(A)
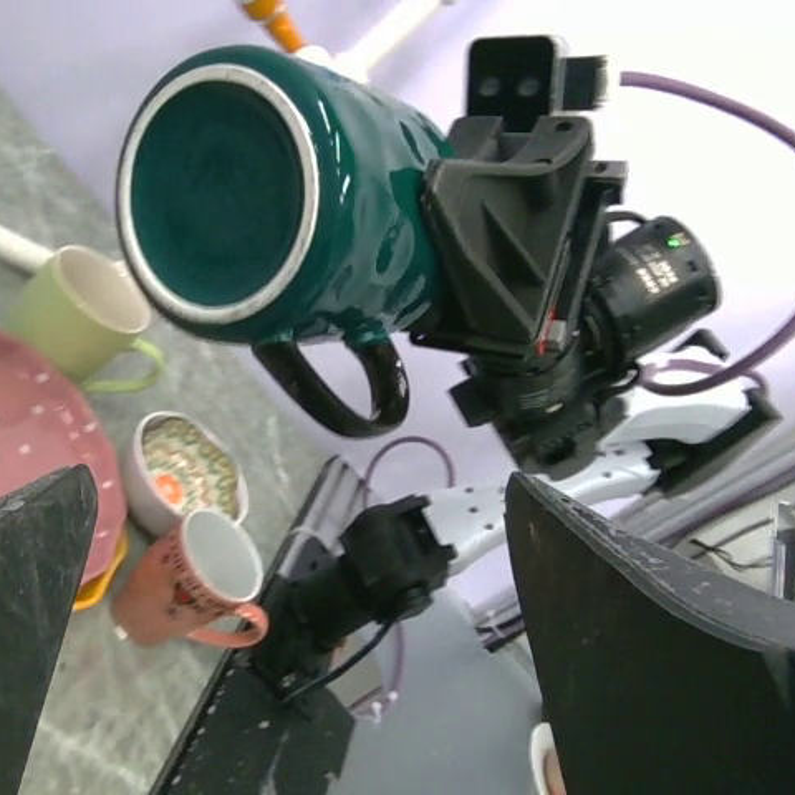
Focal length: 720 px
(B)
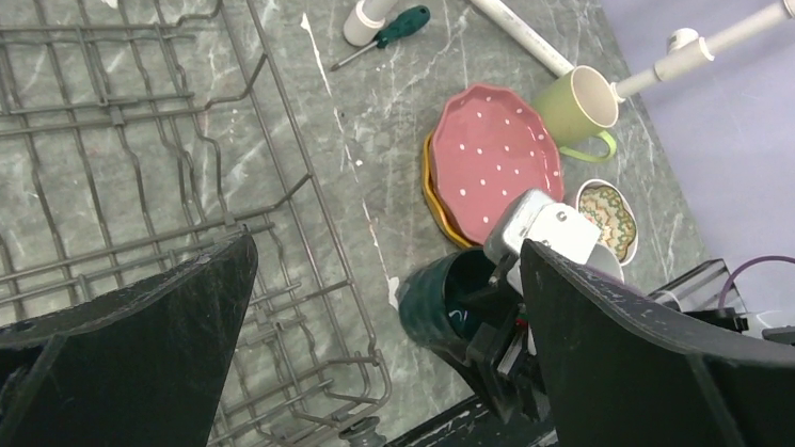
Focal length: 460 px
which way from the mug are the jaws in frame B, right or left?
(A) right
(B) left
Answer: (B)
